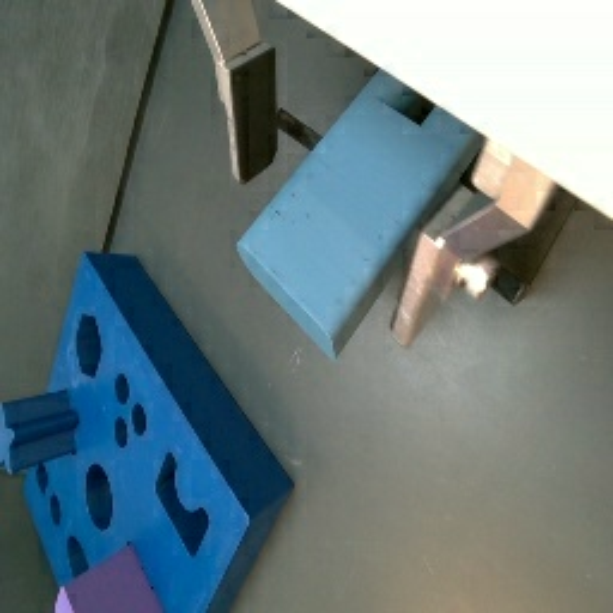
Looking at pixel x=492, y=451 and pixel x=178, y=559, the one further back is pixel x=178, y=559.
Checking pixel x=609, y=293 against pixel x=475, y=211, the farther from the camera turns out to be pixel x=609, y=293.
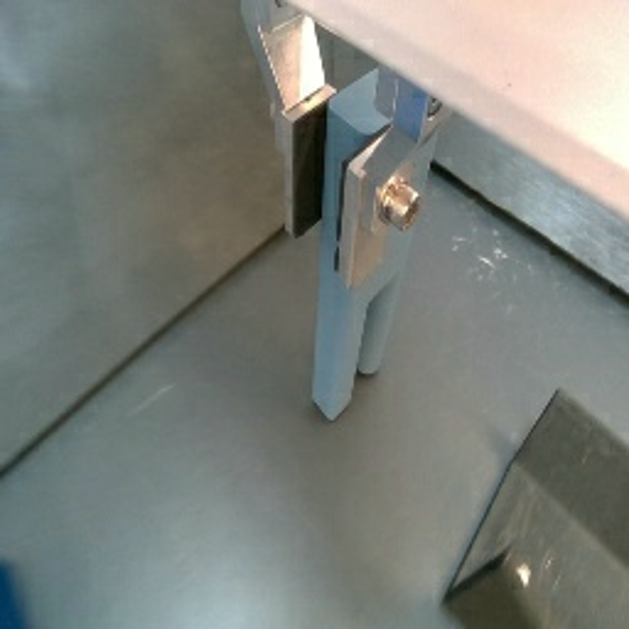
Looking at pixel x=541, y=271 and pixel x=205, y=372, the one further back is pixel x=541, y=271.
Checking pixel x=627, y=261 against pixel x=497, y=25, the farther from the camera turns out to be pixel x=627, y=261.
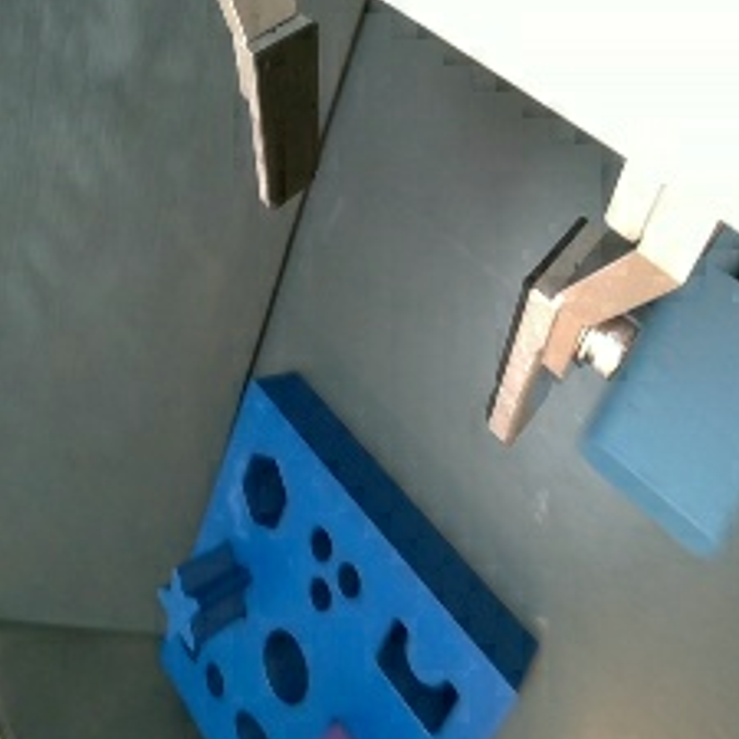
Looking at pixel x=596, y=73 and pixel x=359, y=622, the one further back is pixel x=359, y=622.
